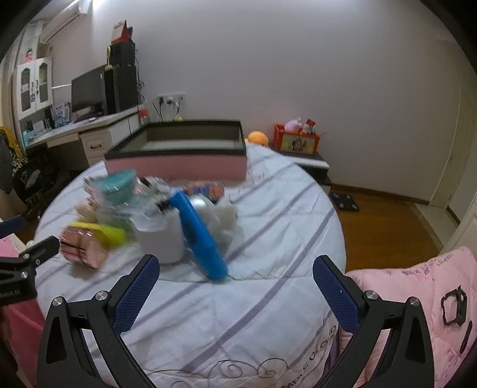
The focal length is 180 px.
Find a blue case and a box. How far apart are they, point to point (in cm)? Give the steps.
Blue case: at (201, 241), depth ≈ 17.5 cm
Box: at (207, 150), depth ≈ 29.2 cm
Offset in the image plane ≈ 12.6 cm
Depth offset = 29.2 - 17.5 = 11.7 cm
Distance = √(offset in the image plane² + depth offset²) = √(12.6² + 11.7²) = 17.2 cm
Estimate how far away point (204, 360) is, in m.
0.105
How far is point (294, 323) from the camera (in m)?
0.133
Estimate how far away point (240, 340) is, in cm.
12.1
